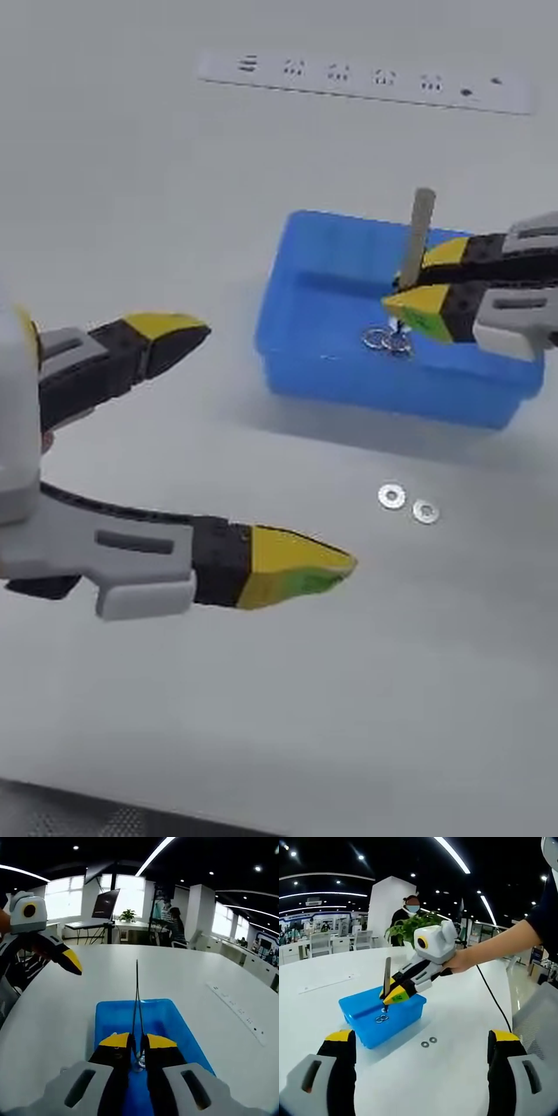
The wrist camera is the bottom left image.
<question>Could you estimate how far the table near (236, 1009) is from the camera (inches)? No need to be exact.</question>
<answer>10 inches.</answer>
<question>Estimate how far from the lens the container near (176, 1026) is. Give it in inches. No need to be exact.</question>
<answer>7 inches.</answer>
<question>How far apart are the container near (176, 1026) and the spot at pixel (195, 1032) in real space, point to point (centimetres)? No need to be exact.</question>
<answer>7 centimetres.</answer>
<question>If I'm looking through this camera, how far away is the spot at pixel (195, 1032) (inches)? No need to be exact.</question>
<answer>8 inches.</answer>
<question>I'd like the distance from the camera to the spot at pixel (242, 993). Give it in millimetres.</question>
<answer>347 millimetres.</answer>
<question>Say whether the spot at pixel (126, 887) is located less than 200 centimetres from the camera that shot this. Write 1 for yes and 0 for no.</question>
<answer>0</answer>
